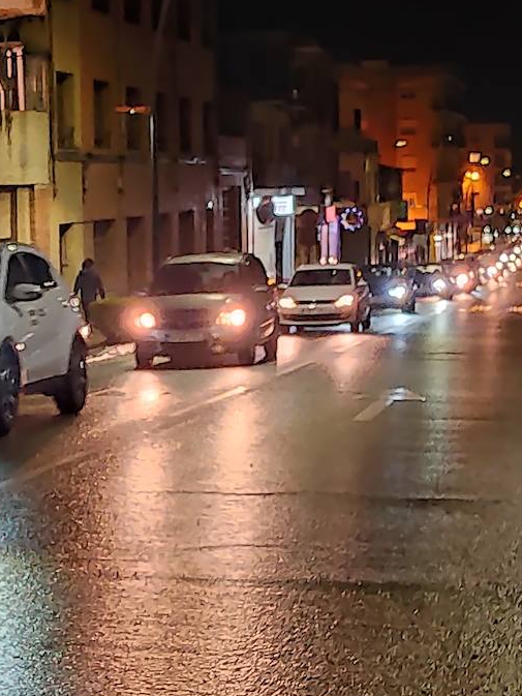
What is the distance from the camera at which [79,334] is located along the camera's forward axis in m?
18.4

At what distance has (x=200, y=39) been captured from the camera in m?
53.1

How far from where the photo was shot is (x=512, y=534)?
10786mm

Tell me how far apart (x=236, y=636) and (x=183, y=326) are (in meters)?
17.3

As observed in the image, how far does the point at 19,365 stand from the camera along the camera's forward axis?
16257 millimetres

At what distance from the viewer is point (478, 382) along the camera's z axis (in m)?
22.9

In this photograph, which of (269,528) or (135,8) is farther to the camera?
(135,8)

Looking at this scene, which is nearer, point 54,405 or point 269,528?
point 269,528

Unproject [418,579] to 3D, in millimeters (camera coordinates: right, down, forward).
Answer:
(875, 1292, 9307)

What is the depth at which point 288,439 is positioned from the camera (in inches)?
618

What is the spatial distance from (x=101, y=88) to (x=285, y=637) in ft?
120

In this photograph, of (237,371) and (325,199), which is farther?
(325,199)

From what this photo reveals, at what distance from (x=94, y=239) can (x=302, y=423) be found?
88.7 ft

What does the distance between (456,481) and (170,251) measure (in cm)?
3795

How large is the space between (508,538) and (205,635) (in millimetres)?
3234

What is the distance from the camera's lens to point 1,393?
51.6 feet

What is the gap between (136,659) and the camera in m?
7.51

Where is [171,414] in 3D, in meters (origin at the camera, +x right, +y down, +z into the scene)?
(-0.99, 0.73, 18.13)

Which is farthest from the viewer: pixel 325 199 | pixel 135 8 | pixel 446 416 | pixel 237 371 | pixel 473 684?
pixel 325 199

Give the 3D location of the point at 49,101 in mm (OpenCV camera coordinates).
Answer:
(-5027, -5843, 38956)

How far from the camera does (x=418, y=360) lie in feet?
89.1

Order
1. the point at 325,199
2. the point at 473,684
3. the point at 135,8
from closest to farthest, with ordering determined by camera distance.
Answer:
the point at 473,684 → the point at 135,8 → the point at 325,199

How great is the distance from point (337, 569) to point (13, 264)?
8.61 metres
